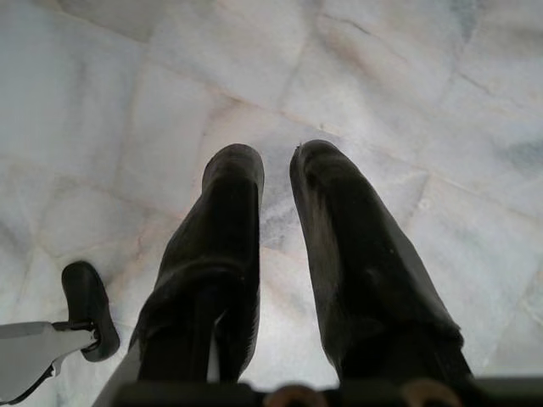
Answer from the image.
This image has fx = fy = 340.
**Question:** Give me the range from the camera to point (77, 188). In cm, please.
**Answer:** ~66 centimetres

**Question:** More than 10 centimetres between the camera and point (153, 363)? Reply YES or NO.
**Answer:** NO

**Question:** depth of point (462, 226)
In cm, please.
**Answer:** ~69 centimetres

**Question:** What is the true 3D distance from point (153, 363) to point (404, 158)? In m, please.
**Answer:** ~0.68 metres

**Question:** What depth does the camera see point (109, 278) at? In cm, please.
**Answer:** ~67 centimetres

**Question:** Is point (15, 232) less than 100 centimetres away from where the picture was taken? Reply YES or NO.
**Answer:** YES

